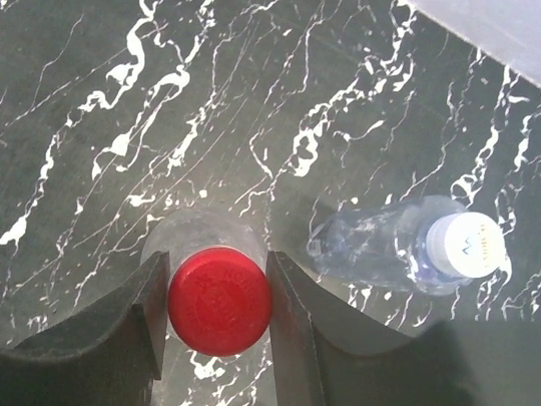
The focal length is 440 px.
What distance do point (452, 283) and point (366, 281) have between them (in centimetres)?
7.6

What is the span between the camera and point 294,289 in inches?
4.16

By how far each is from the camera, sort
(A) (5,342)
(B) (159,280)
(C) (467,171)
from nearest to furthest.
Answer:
(B) (159,280) < (A) (5,342) < (C) (467,171)

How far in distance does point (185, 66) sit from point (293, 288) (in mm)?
311

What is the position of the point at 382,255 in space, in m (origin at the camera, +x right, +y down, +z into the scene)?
(0.063, 0.030, 0.257)

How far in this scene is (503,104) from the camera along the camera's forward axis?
448 mm

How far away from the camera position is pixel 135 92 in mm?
359

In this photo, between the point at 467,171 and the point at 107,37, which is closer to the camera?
the point at 107,37

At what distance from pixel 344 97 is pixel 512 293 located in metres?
0.245

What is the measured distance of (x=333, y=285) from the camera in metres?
0.390

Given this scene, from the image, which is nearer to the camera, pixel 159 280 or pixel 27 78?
pixel 159 280

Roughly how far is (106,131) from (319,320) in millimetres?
314

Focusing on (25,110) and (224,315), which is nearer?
(224,315)

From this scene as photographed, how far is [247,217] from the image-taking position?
1.232ft

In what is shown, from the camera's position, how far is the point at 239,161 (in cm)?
37.8

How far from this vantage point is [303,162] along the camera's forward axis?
15.43 inches

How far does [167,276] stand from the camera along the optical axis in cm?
12.9

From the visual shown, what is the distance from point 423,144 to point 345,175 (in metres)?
0.084

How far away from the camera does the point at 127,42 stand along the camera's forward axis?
361 millimetres

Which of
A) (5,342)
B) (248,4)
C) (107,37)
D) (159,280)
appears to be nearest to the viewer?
(159,280)

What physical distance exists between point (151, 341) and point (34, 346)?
0.035 meters

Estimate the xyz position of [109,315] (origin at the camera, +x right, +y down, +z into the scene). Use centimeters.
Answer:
(-3.3, 2.3, 8.6)

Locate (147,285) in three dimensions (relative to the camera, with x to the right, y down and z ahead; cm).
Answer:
(-3.1, 2.0, 10.5)
